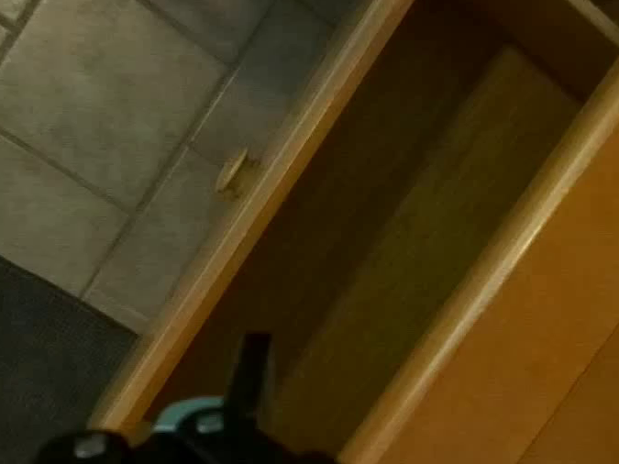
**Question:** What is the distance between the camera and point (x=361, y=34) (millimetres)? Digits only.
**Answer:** 477

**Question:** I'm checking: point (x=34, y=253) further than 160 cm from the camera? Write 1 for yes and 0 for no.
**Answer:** 0

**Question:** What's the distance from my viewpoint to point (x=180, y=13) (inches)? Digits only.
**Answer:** 45.5

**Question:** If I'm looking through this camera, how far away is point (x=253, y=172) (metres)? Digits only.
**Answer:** 0.524

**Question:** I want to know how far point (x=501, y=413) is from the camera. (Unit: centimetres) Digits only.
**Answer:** 40.1

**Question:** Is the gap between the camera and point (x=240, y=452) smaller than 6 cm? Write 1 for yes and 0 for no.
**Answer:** 0

